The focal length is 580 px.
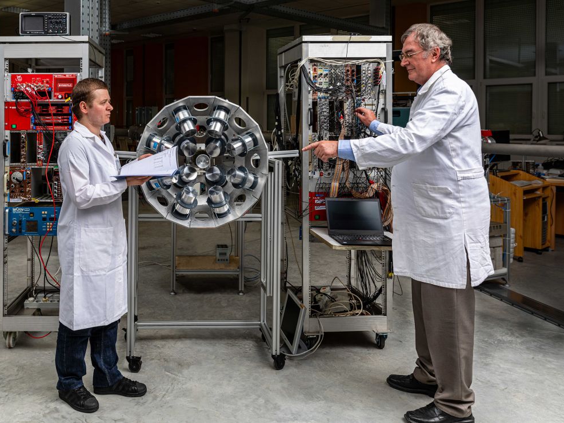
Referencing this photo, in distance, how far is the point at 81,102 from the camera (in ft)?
8.06

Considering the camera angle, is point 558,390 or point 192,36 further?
point 192,36

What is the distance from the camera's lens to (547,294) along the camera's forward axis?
14.6 feet

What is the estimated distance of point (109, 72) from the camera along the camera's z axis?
5.47 meters

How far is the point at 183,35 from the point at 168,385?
1167 centimetres

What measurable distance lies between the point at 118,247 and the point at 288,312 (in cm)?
118

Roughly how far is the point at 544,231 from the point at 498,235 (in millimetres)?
1403

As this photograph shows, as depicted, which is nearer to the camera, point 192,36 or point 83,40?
point 83,40

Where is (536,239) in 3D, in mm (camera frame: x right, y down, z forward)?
(2525, 275, 5739)

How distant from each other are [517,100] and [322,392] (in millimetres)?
7791

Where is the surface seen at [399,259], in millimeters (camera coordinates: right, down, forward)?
(510, 210, 2511)

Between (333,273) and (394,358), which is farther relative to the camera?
(333,273)

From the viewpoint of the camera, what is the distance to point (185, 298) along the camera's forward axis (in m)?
4.41

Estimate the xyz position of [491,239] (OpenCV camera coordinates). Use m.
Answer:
(1.69, 0.22, 4.66)

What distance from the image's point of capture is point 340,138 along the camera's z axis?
10.6ft

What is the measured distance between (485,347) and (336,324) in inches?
34.7

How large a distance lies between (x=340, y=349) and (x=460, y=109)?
5.26ft

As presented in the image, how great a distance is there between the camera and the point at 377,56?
3.18m

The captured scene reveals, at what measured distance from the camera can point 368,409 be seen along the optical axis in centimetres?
254

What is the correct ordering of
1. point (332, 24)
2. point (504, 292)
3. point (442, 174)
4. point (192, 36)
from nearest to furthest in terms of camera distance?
point (442, 174), point (504, 292), point (332, 24), point (192, 36)

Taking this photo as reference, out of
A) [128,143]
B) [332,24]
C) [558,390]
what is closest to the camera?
[558,390]

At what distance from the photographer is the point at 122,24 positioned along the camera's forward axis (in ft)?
25.2

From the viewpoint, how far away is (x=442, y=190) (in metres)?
2.31
